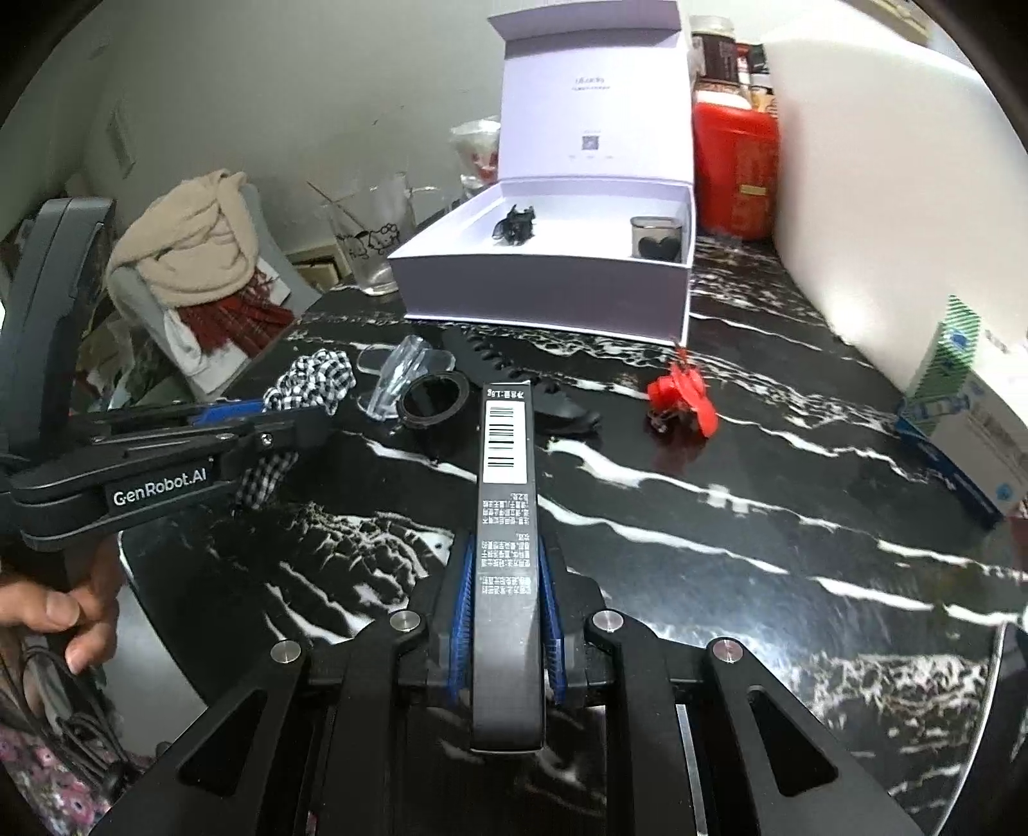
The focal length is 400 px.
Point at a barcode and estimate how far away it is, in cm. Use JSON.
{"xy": [505, 416], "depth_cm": 13.3}
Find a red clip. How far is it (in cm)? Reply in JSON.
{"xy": [680, 390], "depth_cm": 17.7}
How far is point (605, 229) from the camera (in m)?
0.377
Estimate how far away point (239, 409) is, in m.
0.160
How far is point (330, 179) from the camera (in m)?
0.736
